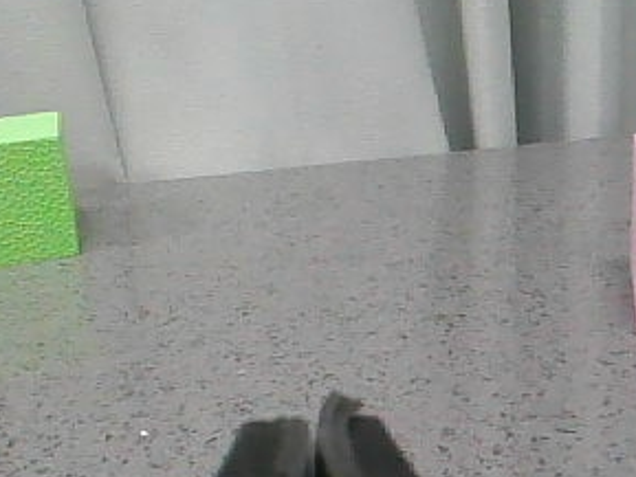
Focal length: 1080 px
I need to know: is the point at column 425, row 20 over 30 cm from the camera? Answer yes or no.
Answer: Yes.
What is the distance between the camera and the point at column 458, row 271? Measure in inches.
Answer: Approx. 18.3 in.
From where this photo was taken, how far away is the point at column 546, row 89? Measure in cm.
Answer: Approx. 67.2 cm.
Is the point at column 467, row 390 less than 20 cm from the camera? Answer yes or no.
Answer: No.
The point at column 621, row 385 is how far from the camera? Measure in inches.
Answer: Approx. 13.9 in.
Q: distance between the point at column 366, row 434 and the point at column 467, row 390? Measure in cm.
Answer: Approx. 25.2 cm.
